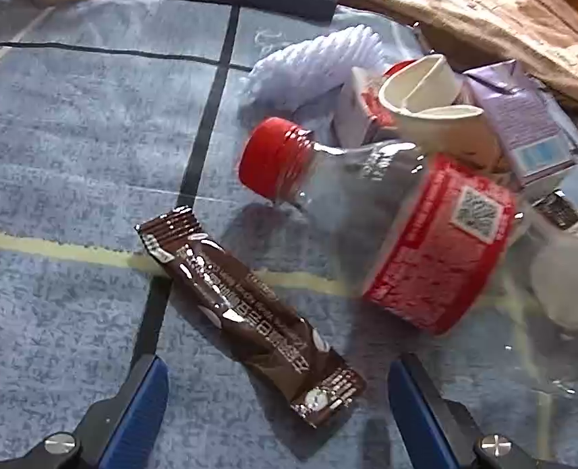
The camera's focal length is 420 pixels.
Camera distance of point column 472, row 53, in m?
0.693
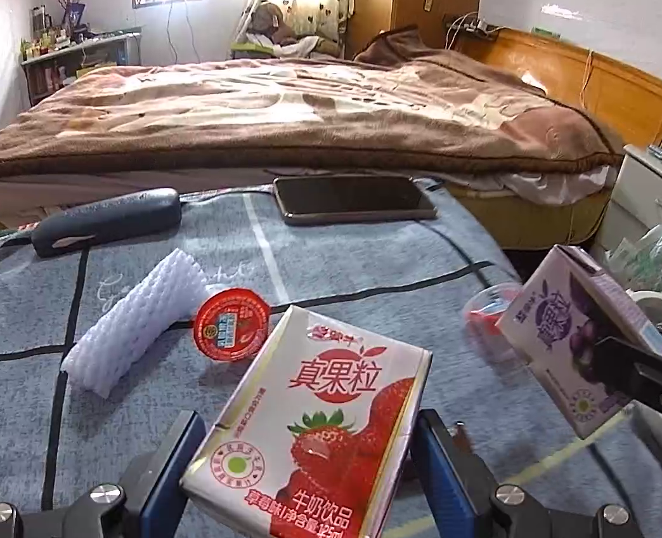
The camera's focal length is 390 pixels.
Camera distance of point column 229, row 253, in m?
0.304
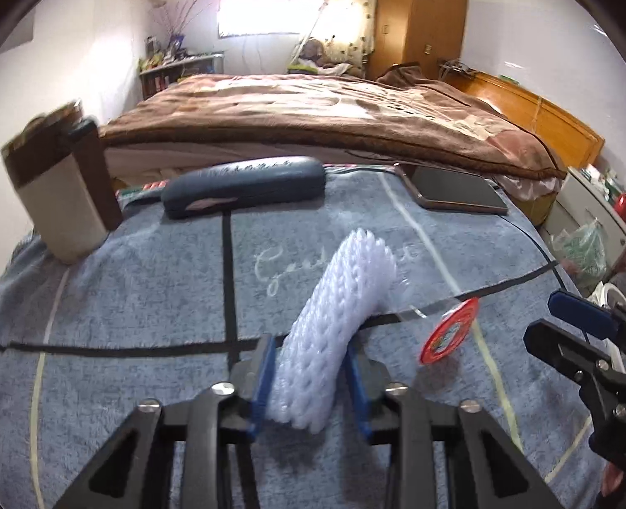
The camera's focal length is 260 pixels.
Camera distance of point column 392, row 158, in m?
0.558
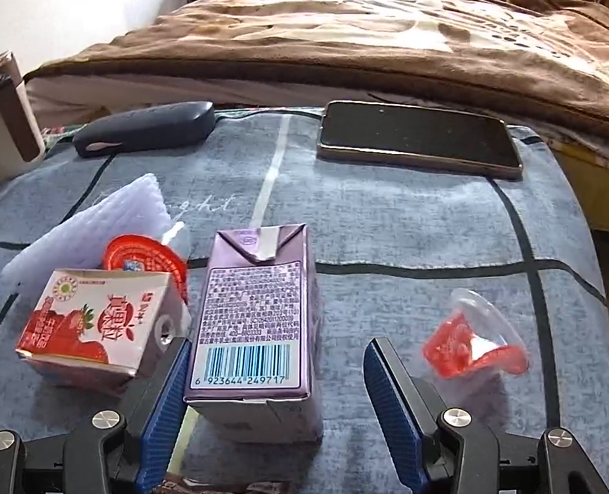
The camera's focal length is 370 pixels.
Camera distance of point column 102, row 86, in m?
0.576
